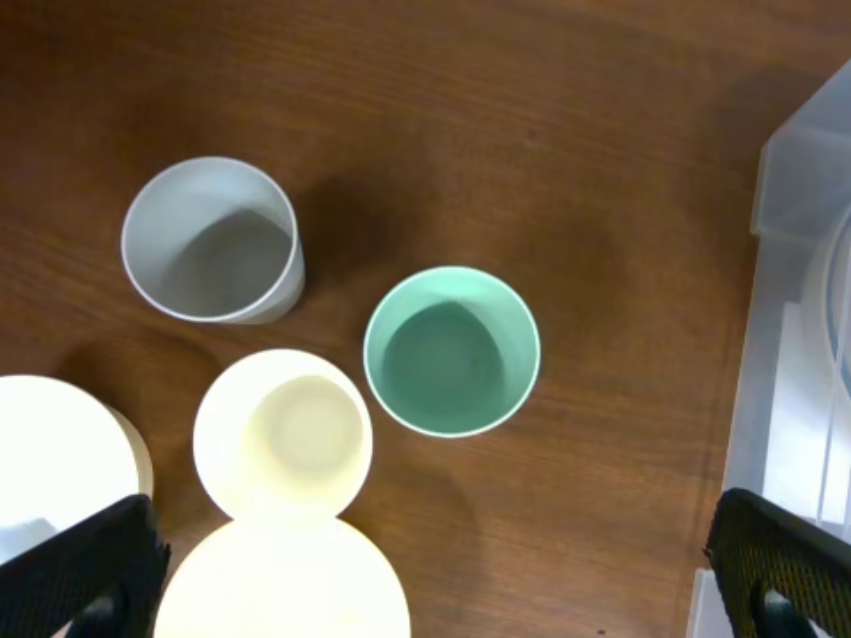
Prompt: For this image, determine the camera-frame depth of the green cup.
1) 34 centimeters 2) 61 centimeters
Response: 1

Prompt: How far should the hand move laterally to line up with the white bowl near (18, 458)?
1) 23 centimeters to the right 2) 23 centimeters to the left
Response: 2

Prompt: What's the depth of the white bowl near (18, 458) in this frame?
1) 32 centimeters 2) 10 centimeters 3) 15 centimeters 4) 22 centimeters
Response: 1

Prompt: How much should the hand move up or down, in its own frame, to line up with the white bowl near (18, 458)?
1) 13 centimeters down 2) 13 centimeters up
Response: 1

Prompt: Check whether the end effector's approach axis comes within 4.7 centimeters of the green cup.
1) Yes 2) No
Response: 2

